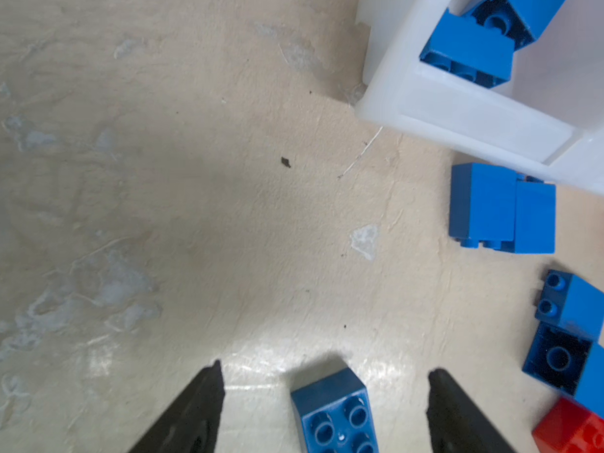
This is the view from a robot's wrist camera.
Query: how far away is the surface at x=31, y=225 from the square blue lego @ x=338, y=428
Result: 144 mm
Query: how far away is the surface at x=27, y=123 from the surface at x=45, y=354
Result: 82 mm
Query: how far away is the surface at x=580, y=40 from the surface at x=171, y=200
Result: 212 mm
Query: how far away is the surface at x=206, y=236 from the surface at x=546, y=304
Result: 202 mm
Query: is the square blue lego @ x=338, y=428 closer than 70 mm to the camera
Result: no
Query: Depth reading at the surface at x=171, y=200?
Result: 144 mm
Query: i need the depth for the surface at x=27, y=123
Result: 131 mm
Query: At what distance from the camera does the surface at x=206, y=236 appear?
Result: 149 mm
